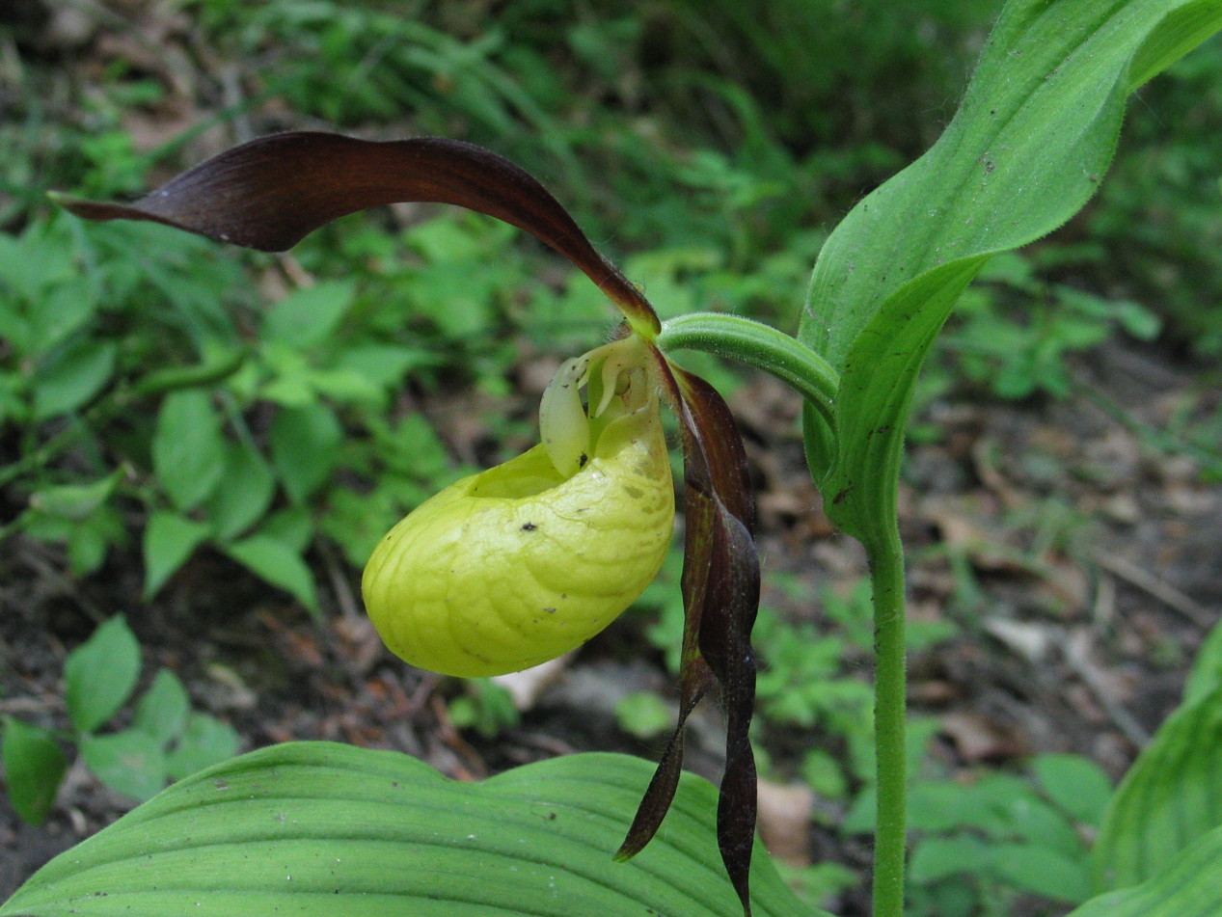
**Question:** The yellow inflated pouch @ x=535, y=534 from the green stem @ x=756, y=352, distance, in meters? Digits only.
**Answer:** 0.027

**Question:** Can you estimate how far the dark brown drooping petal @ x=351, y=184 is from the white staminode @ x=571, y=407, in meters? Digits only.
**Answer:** 0.033

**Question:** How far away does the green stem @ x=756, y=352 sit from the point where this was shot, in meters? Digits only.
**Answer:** 0.124

